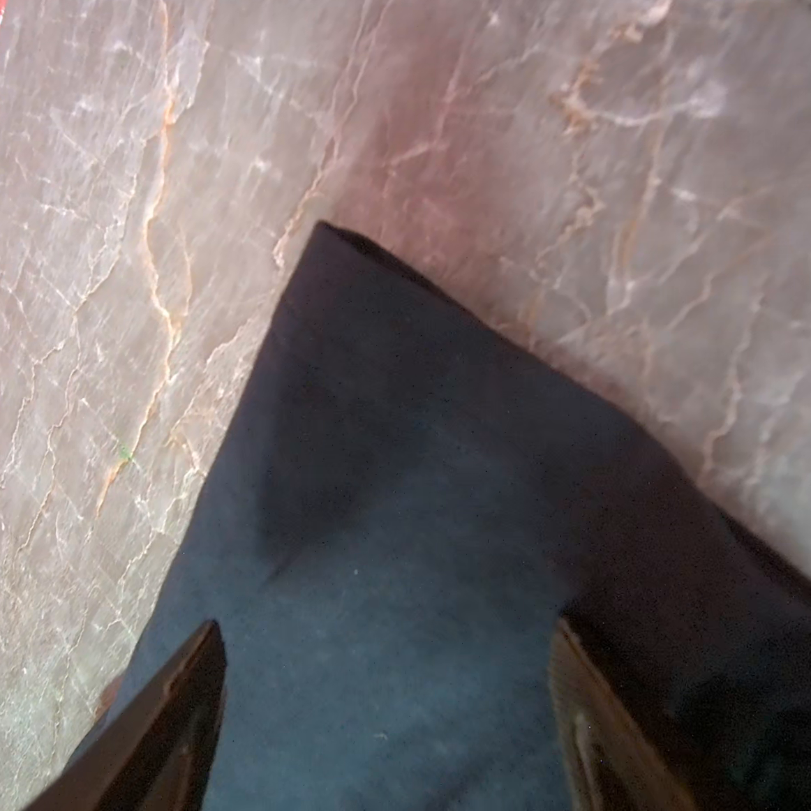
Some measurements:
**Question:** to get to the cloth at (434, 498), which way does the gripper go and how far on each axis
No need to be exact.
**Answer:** Right by 11 mm, up by 17 mm, forward by 24 mm.

